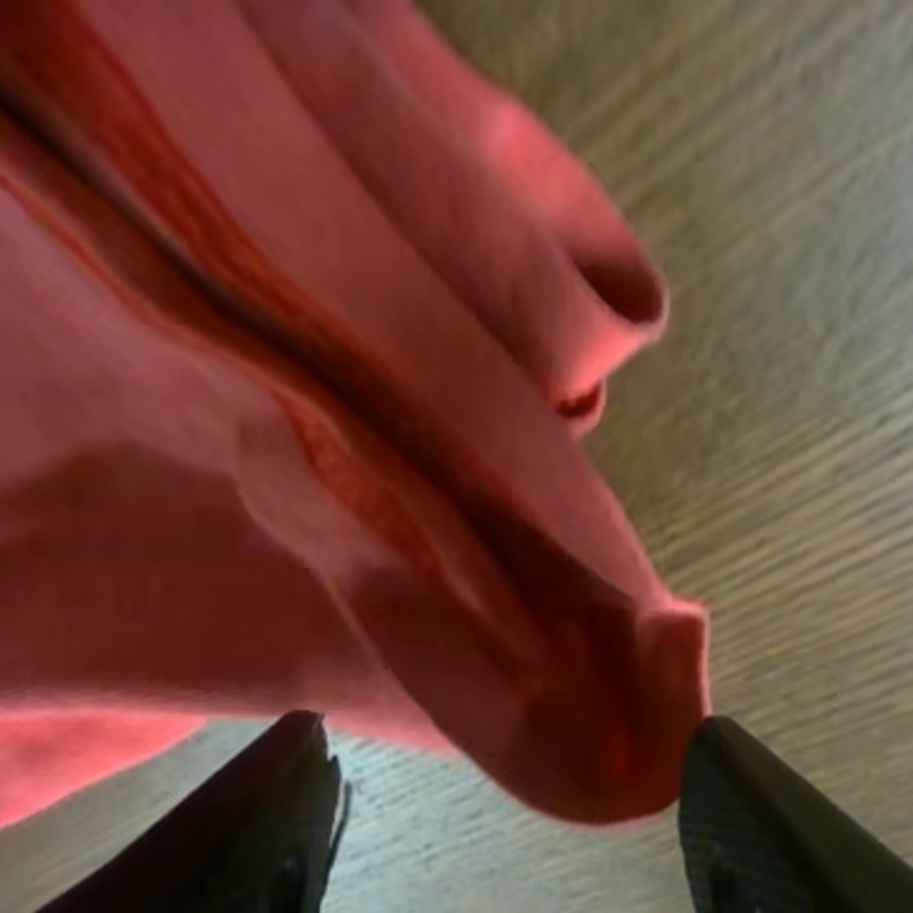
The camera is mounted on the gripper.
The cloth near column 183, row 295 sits 6.5 centimetres from the gripper's fingertips.
